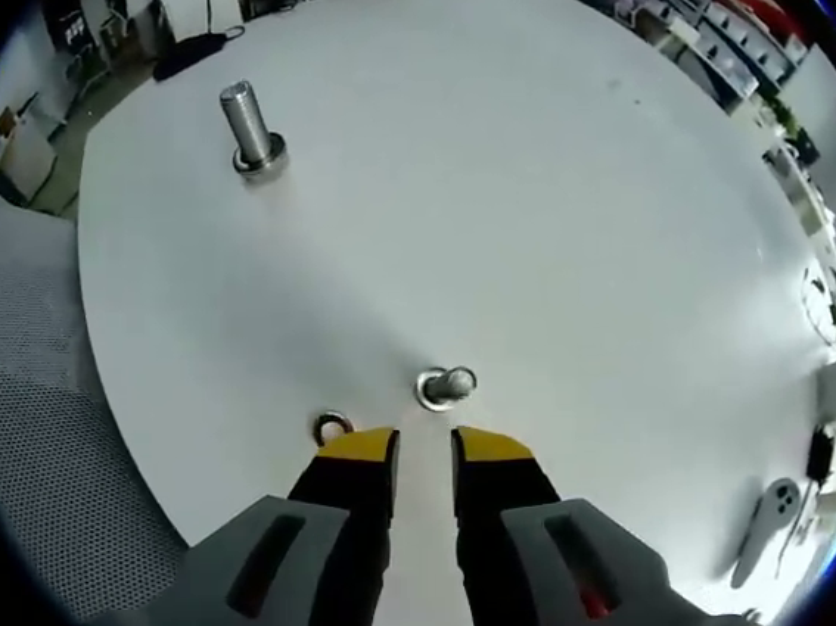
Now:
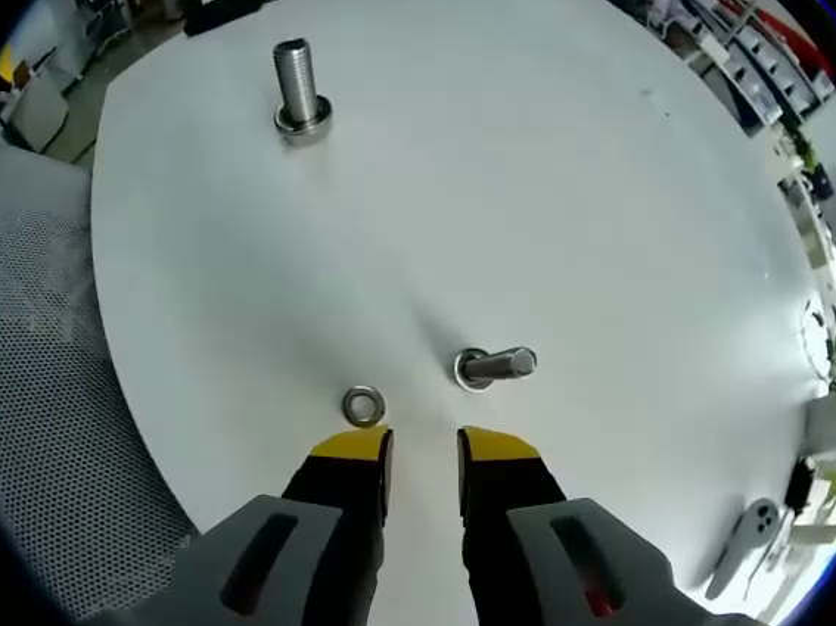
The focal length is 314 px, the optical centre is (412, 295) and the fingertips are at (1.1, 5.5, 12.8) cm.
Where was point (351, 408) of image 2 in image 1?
[322, 433]
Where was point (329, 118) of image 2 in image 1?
[284, 154]
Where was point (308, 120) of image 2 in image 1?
[264, 157]
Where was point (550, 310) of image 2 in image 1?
[519, 317]
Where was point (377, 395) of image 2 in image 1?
[346, 420]
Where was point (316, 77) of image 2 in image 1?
[263, 117]
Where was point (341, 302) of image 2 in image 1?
[306, 332]
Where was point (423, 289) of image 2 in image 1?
[384, 312]
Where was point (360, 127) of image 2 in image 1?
[318, 158]
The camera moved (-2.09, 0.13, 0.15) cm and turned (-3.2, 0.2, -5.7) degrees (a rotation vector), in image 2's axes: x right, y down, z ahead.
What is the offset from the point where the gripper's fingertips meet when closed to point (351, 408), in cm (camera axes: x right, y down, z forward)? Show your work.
Same point in image 1: (322, 433)
Lens distortion: too large to triangulate
Depth ~ 13.5 cm
Right of the camera ~ -2.8 cm
Down from the camera ~ 5.2 cm
Offset = (right, down, depth) - fingertips = (-2.8, 5.2, 13.5) - (1.1, 5.5, 12.8) = (-3.9, -0.3, 0.7) cm
Would closing now pinch that exact spot? maybe
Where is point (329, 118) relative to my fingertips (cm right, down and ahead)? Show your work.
Same point in image 1: (284, 154)
Lens distortion: too large to triangulate
Depth ~ 16.4 cm
Right of the camera ~ -5.0 cm
Down from the camera ~ -10.7 cm
Offset = (right, down, depth) - fingertips = (-5.0, -10.7, 16.4) - (1.1, 5.5, 12.8) = (-6.1, -16.2, 3.6) cm
Would closing now pinch that exact spot? no
